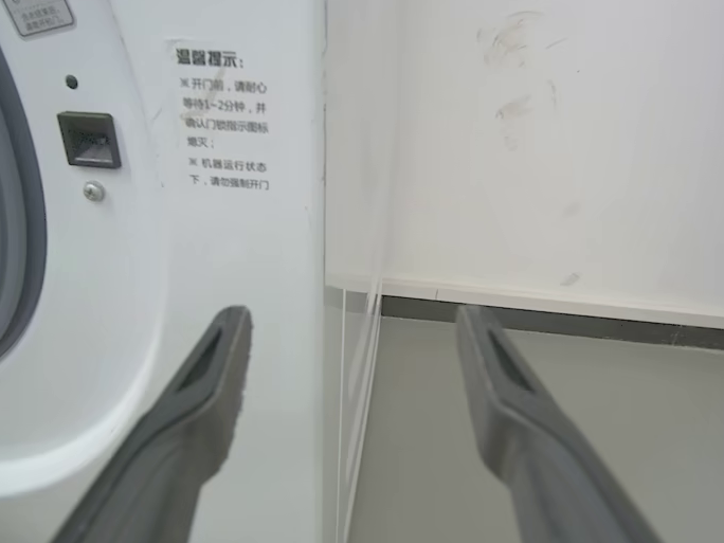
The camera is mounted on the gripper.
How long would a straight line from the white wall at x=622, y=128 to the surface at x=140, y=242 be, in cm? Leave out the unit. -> 71
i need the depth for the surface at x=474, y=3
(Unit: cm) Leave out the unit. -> 70
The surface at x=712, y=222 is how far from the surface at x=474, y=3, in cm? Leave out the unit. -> 47
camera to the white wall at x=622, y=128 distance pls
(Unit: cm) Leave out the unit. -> 74
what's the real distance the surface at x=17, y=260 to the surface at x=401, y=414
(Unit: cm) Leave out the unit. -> 58
